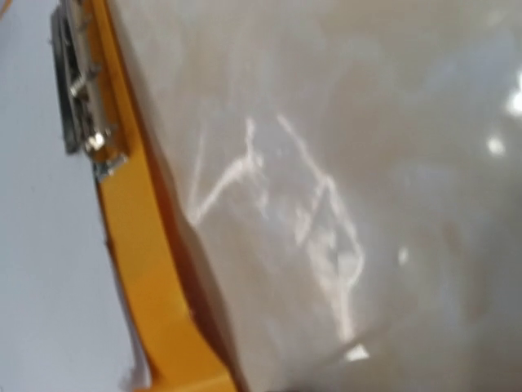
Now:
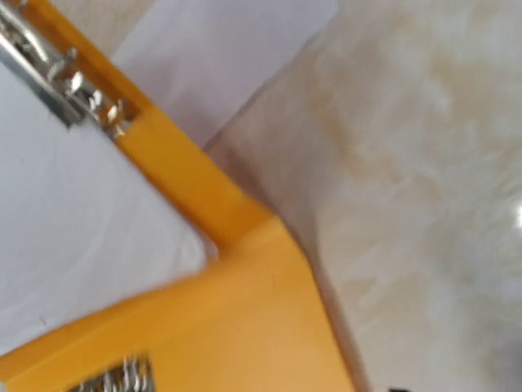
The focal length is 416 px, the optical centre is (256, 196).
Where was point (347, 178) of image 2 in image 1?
out of view
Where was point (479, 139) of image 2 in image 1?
out of view
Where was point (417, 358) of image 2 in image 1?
out of view
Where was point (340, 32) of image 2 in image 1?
out of view
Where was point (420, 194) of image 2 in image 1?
out of view
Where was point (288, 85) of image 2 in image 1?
out of view
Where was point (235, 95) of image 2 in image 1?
out of view
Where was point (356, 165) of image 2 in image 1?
out of view
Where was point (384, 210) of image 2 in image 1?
out of view
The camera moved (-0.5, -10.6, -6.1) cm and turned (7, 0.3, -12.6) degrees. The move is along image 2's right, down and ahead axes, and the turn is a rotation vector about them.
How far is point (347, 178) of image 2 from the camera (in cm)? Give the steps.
Match in image 1: out of view, so can't triangulate
Estimated depth: about 17.0 cm
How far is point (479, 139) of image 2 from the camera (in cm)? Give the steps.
Match in image 1: out of view, so can't triangulate
Estimated depth: about 14.0 cm
